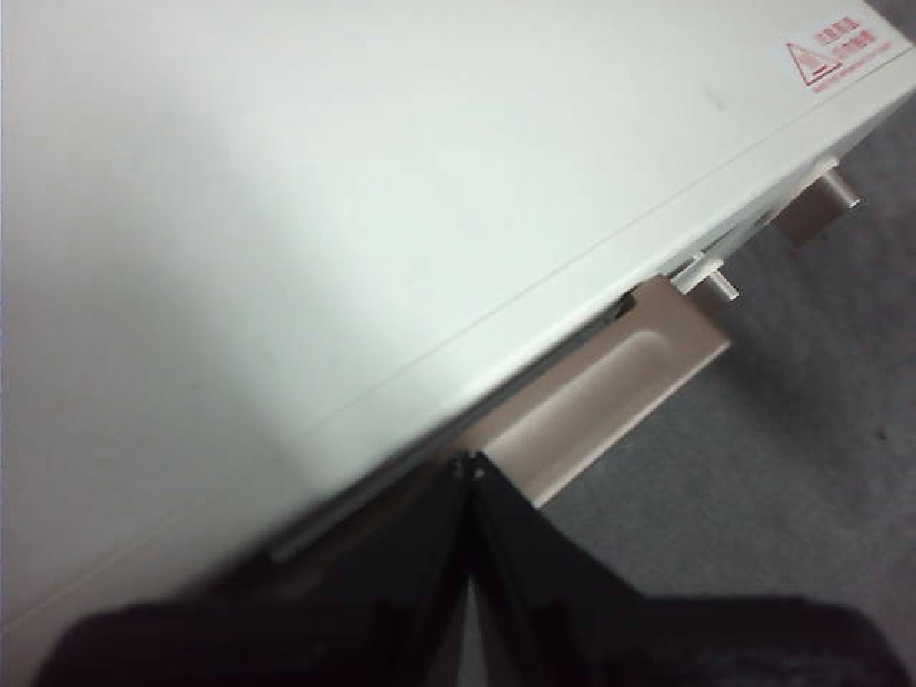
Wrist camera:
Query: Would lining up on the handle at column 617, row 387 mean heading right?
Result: yep
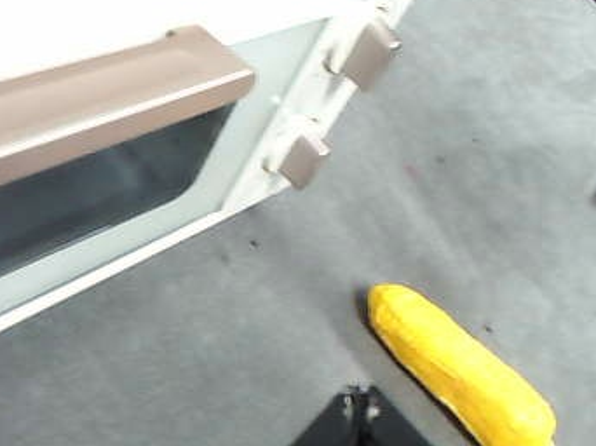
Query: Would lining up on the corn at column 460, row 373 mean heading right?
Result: yep
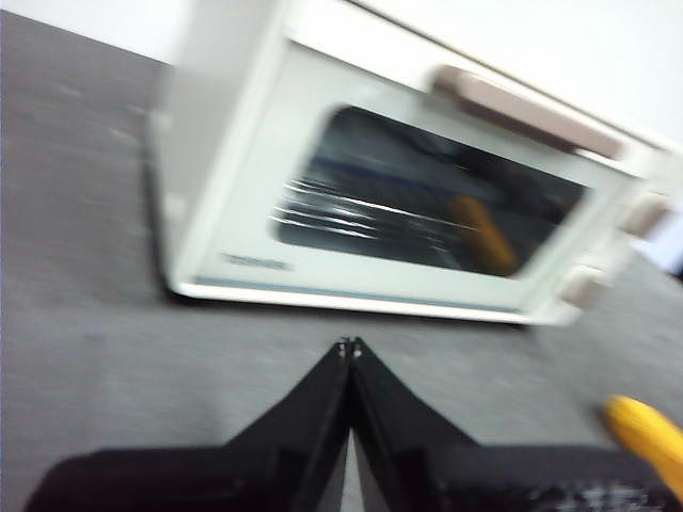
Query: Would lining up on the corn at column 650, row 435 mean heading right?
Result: yep
